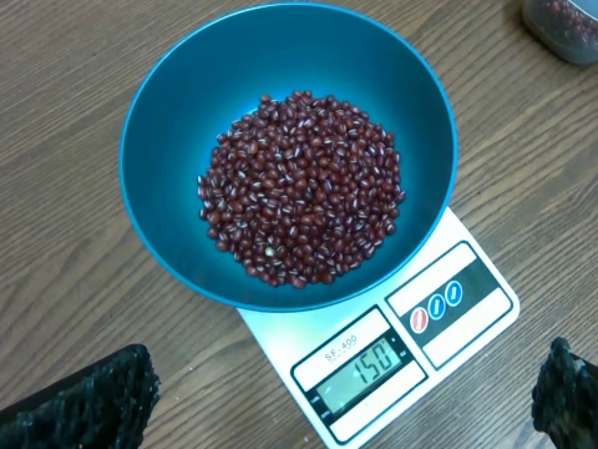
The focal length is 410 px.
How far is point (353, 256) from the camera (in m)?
0.241
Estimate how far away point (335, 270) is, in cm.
23.7
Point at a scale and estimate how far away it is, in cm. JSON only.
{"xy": [360, 353], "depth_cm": 25.3}
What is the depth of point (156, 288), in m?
0.282
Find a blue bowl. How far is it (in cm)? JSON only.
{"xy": [278, 49], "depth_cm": 24.5}
